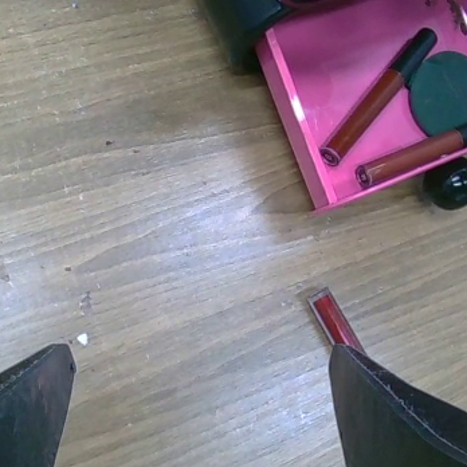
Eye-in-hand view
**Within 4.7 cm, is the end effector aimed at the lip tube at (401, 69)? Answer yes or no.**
no

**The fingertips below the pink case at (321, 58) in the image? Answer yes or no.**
yes

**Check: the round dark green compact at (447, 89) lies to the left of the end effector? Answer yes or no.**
no

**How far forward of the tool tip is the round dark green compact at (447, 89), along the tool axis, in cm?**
21.0 cm

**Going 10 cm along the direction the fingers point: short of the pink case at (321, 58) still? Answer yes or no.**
yes

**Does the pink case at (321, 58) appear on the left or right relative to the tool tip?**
right

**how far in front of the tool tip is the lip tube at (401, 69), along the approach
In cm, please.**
20.5 cm

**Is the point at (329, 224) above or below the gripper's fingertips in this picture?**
above

